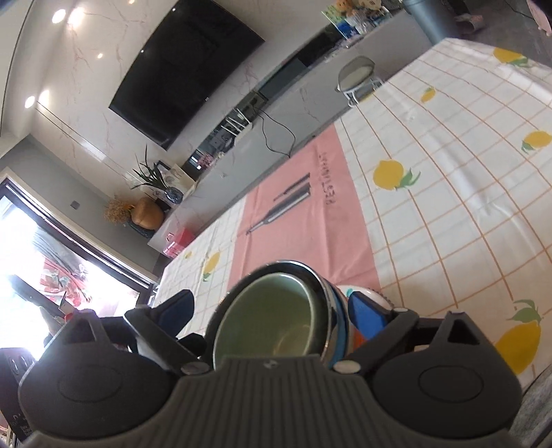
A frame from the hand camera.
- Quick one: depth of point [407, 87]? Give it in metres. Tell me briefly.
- Point [407, 87] sits about 0.398 m away.
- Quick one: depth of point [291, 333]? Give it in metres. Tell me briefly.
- Point [291, 333] sits about 0.193 m away.
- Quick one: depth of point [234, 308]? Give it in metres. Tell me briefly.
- Point [234, 308] sits about 0.209 m away.
